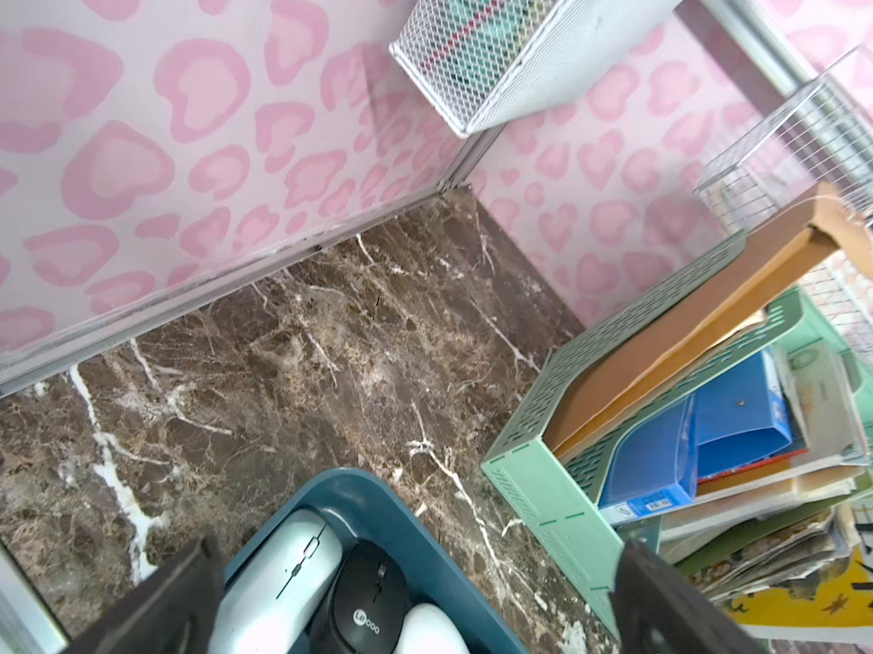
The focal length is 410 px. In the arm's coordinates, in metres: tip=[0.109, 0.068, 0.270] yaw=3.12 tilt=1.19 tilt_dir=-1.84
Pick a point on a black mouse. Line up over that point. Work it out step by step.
Black mouse: pixel (356, 625)
Spot straight below the gripper: (213, 626)
Gap right in the picture ≈ 0.084 m
Gap up in the picture ≈ 0.001 m
Picture right, in the arm's axes = (cos(yaw), sin(yaw)) = (cos(3.12), sin(3.12)) = (-1.000, 0.022)
Picture up, in the arm's axes = (-sin(yaw), cos(yaw)) = (-0.022, -1.000)
Move = gap right × picture right + gap up × picture up = 0.084 × (-1.000, 0.022) + 0.001 × (-0.022, -1.000) = (-0.084, 0.001) m
New position = tip + move = (0.109, 0.068) + (-0.084, 0.001) = (0.025, 0.069) m
Distance to move = √((-0.084)² + 0.001²) = 0.084 m
Lined up before moving (within 0.02 m)? 0.084 ≥ 0.02, so no
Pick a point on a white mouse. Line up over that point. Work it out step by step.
White mouse: pixel (279, 586)
Spot straight below the gripper: (213, 626)
Gap right in the picture ≈ 0.032 m
Gap up in the picture ≈ 0.021 m
Picture right, in the arm's axes = (cos(yaw), sin(yaw)) = (cos(3.12), sin(3.12)) = (-1.000, 0.022)
Picture up, in the arm's axes = (-sin(yaw), cos(yaw)) = (-0.022, -1.000)
Move = gap right × picture right + gap up × picture up = 0.032 × (-1.000, 0.022) + 0.021 × (-0.022, -1.000) = (-0.032, -0.020) m
New position = tip + move = (0.109, 0.068) + (-0.032, -0.020) = (0.077, 0.048) m
Distance to move = √((-0.032)² + (-0.020)²) = 0.038 m
Lined up before moving (within 0.02 m)? 0.038 ≥ 0.02, so no
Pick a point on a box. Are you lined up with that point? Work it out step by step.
Box: pixel (815, 226)
Spot straight below the gripper: (213, 626)
Gap right in the picture ≈ 0.219 m
Gap up in the picture ≈ 0.165 m
Picture right, in the arm's axes = (cos(yaw), sin(yaw)) = (cos(3.12), sin(3.12)) = (-1.000, 0.022)
Picture up, in the arm's axes = (-sin(yaw), cos(yaw)) = (-0.022, -1.000)
Move = gap right × picture right + gap up × picture up = 0.219 × (-1.000, 0.022) + 0.165 × (-0.022, -1.000) = (-0.223, -0.160) m
New position = tip + move = (0.109, 0.068) + (-0.223, -0.160) = (-0.114, -0.092) m
Distance to move = √((-0.223)² + (-0.160)²) = 0.274 m
Lined up (within 0.02 m)? 0.274 ≥ 0.02, so no
